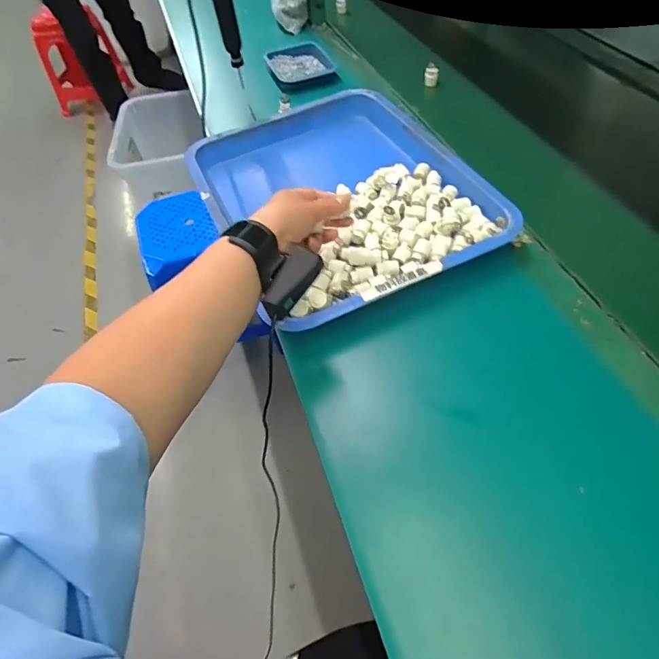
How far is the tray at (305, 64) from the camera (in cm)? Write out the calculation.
Edge pixels: (270, 75), (330, 60)
Physical size ~ 12.8 cm
Apparent size = sqrt((330 - 270)**2 + (75 - 60)**2) = 62 px
Focal length ~ 460 px
Distance = focal length * physical size / apparent size = 460 * 12.8 / 62 = 95.0 cm
